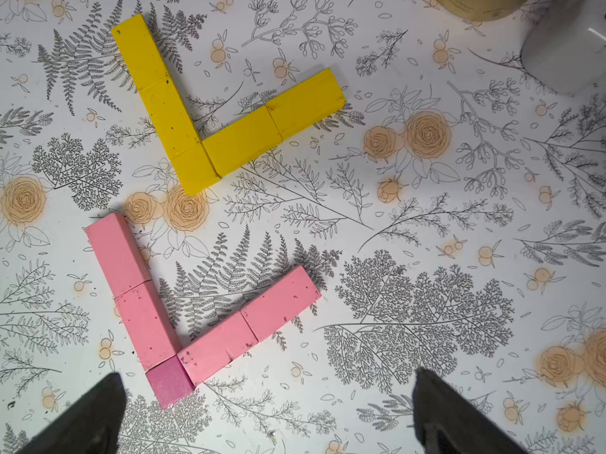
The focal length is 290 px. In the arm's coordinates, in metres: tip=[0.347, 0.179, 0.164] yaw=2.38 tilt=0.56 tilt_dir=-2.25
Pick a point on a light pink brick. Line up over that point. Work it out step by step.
Light pink brick: pixel (295, 292)
Going straight down, the gripper lands at: (276, 307)
Gap right in the picture: about 0.014 m
Gap up in the picture: about 0.011 m
Picture right, in the arm's axes = (cos(yaw), sin(yaw)) = (cos(2.38), sin(2.38)) = (-0.724, 0.690)
Picture up, in the arm's axes = (-sin(yaw), cos(yaw)) = (-0.690, -0.724)
Move = gap right * picture right + gap up * picture up = 0.014 * (-0.724, 0.690) + 0.011 * (-0.690, -0.724) = (-0.018, 0.002) m
Target = tip + move = (0.347, 0.179) + (-0.018, 0.002) = (0.329, 0.181) m
Distance to move = sqrt((-0.018)^2 + 0.002^2) = 0.018 m
Lined up before moving (within 0.02 m)? 0.018 < 0.02, so yes
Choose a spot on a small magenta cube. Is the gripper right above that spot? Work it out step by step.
Small magenta cube: pixel (168, 377)
Going straight down, the gripper lands at: (276, 307)
Gap right in the picture: about -0.088 m
Gap up in the picture: about -0.052 m
Picture right, in the arm's axes = (cos(yaw), sin(yaw)) = (cos(2.38), sin(2.38)) = (-0.724, 0.690)
Picture up, in the arm's axes = (-sin(yaw), cos(yaw)) = (-0.690, -0.724)
Move = gap right * picture right + gap up * picture up = -0.088 * (-0.724, 0.690) + (-0.052) * (-0.690, -0.724) = (0.100, -0.023) m
Target = tip + move = (0.347, 0.179) + (0.100, -0.023) = (0.447, 0.156) m
Distance to move = sqrt(0.100^2 + (-0.023)^2) = 0.103 m
Lined up (within 0.02 m)? 0.103 >= 0.02, so no
